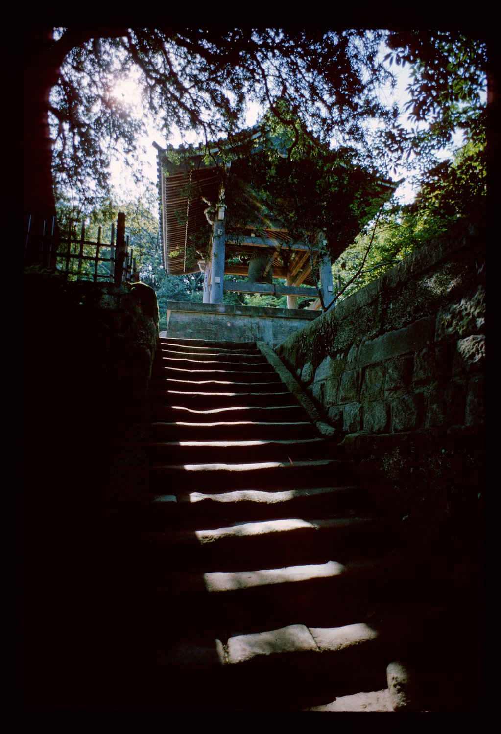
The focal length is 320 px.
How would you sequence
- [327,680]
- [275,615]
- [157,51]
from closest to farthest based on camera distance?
[327,680] → [275,615] → [157,51]

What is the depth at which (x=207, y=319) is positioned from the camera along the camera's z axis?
8086mm

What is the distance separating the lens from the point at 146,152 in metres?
4.84

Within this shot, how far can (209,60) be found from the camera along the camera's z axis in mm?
3549

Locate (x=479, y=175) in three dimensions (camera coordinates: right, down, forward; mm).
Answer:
(1829, -1526, 2545)

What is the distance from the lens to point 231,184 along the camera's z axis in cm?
547

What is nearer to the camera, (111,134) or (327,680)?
(327,680)

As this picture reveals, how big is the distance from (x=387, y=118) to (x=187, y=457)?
447cm

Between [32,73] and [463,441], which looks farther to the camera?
[32,73]

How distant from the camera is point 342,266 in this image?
564cm

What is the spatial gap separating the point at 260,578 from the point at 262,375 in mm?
2881

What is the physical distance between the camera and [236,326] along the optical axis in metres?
8.12

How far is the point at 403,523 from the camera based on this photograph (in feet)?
6.96

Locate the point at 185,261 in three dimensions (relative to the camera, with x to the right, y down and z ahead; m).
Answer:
(-2.64, -4.32, 13.04)

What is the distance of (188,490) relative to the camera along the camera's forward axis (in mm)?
2445

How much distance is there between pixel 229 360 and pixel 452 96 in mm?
3745

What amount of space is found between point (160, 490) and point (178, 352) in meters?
2.75

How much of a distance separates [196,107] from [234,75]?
684 mm

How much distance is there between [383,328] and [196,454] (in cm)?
192

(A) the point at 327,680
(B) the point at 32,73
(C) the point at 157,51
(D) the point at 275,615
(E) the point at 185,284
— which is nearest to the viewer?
(A) the point at 327,680

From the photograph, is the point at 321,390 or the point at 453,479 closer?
the point at 453,479

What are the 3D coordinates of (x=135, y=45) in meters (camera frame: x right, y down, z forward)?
(-1.30, -3.64, 3.61)

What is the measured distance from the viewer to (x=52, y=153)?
3877 mm
